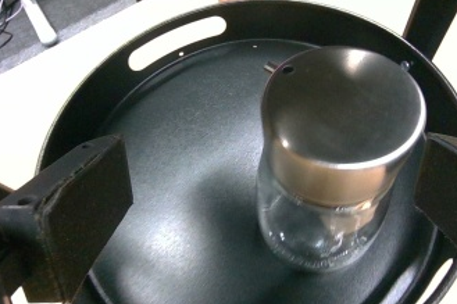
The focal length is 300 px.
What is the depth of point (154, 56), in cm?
28.3
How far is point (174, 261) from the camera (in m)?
0.179
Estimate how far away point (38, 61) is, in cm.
30.4
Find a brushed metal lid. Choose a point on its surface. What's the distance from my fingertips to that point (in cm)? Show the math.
Where the fingertips would meet: pixel (273, 163), depth: about 11.4 cm
Brushed metal lid: pixel (343, 111), depth: about 9.5 cm
Ahead = object depth - fingertip depth = 9.5 - 11.4 = -1.9 cm
Right of the fingertips: about 2.1 cm
Down from the fingertips: about -1.7 cm
Straight-line distance = sqrt(ahead^2 + right^2 + down^2) = sqrt((-1.9)^2 + 2.1^2 + (-1.7)^2) = 3.3 cm
